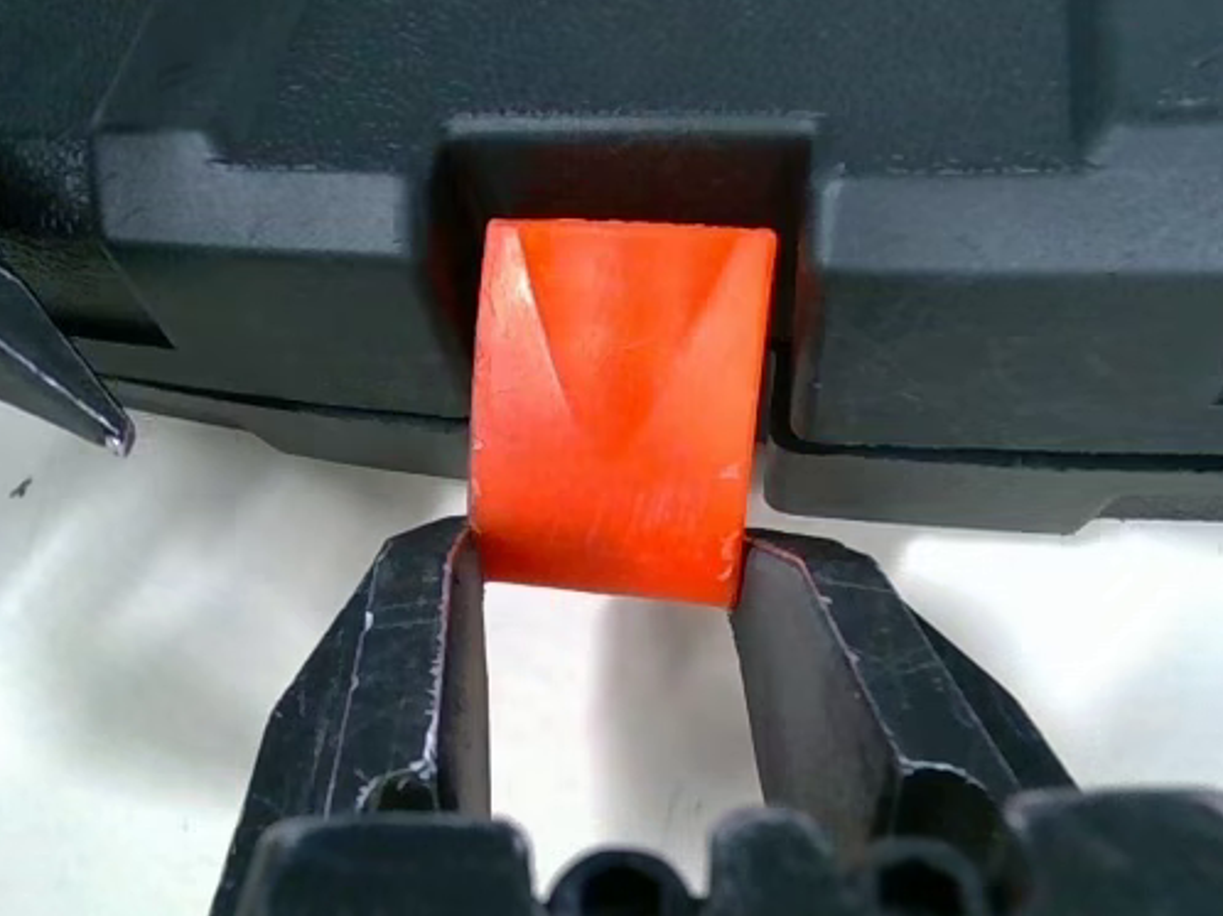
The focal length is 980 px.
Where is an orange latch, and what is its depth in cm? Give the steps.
Location: (625, 330)
Opposite edges: (597, 591), (631, 224)
Span in the image = √((631 - 597)² + (591 - 224)²) = 369 px
Real span ≈ 3.7 cm
Distance from the camera = focal length × real span / span in the image = 980 × 3.7 / 369 = 9.8 cm
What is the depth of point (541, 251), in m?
0.10
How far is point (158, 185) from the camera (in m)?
0.10
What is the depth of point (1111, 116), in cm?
7.5
